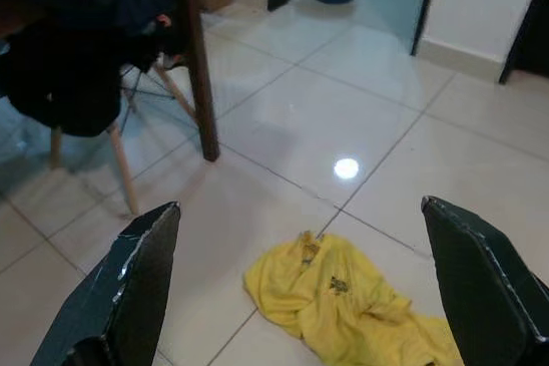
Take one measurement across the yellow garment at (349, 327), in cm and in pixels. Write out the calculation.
Real span ≈ 20.4 cm
Edges: (323, 360), (386, 283)
Span in pixels = sqrt((386 - 323)^2 + (360 - 283)^2) = 99 px
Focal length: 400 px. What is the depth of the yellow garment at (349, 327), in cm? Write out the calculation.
Depth = focal length * real span / span in pixels = 400 * 20.4 / 99 = 82.4 cm
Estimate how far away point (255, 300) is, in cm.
85.8
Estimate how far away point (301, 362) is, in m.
0.786
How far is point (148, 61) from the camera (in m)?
0.881
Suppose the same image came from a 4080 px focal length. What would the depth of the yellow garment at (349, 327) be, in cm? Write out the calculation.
Depth = focal length * real span / span in pixels = 4080 * 20.4 / 99 = 840.7 cm
